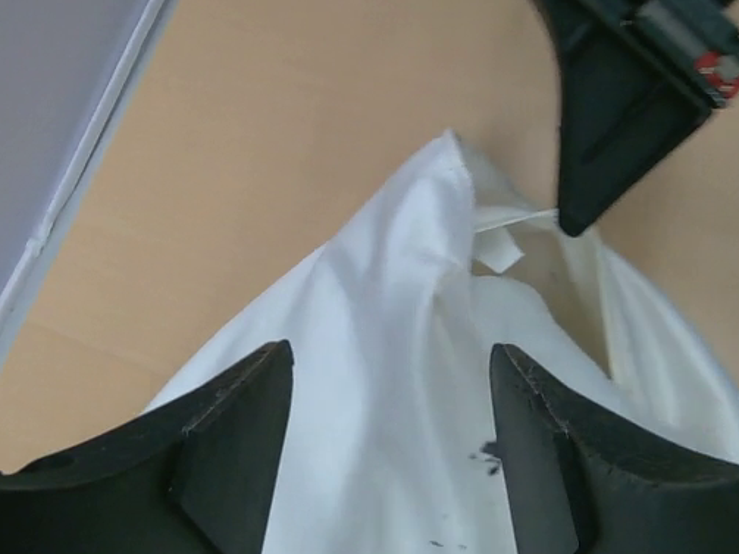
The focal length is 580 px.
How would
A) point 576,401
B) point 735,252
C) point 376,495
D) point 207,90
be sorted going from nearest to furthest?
point 576,401
point 376,495
point 735,252
point 207,90

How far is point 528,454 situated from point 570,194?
7.11 inches

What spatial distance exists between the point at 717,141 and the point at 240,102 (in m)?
0.393

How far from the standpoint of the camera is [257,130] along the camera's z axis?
504 millimetres

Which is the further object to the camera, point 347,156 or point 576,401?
point 347,156

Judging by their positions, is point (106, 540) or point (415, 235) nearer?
point (106, 540)

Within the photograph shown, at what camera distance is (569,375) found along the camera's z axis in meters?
0.273

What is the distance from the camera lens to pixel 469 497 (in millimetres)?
222

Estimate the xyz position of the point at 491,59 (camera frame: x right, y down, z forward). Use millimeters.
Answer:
(102, -181, 475)

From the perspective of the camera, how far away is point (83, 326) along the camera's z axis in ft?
1.608

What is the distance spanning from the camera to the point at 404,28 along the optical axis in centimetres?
50.1

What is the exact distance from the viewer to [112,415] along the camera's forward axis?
1.522ft

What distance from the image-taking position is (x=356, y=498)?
23.4 cm

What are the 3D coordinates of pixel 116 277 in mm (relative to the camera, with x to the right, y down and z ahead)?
(-210, 0, 496)

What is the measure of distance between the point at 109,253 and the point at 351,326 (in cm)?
32.1

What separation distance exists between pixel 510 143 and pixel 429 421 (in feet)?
0.957

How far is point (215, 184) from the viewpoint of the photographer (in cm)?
49.9

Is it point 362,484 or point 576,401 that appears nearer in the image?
point 576,401

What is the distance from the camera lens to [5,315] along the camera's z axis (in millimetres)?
513

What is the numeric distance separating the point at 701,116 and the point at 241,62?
411 mm

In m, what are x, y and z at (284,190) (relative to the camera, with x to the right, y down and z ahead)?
(-0.070, -0.072, 0.485)

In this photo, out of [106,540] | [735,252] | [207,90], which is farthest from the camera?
[207,90]

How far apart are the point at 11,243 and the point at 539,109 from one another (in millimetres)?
457
